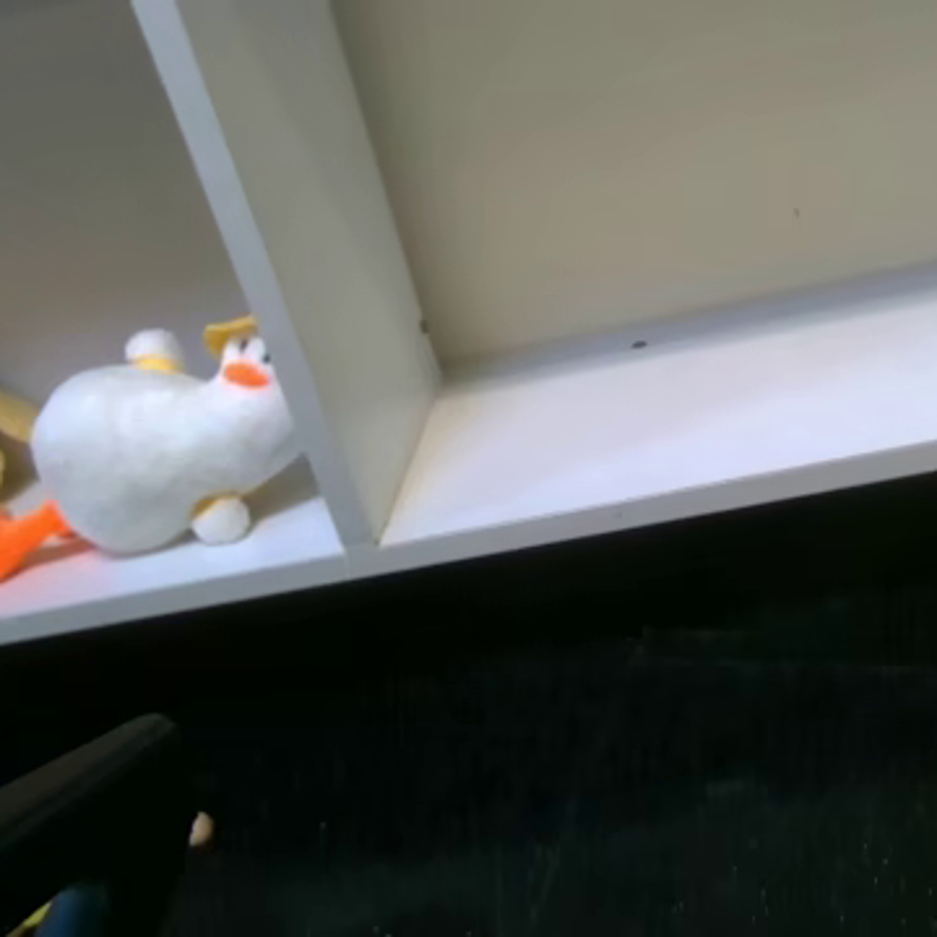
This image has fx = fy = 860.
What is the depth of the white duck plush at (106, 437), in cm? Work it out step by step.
Real size ≈ 7.5 cm
Edges: (94, 370), (128, 551)
Size in the image = sqrt((128 - 94)^2 + (551 - 370)^2) = 184 px
Distance from the camera = focal length * real size / size in the image = 860 * 7.5 / 184 = 35.1 cm
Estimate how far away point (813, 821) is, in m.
0.28
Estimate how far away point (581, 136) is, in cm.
43.6
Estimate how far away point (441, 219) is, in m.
0.45
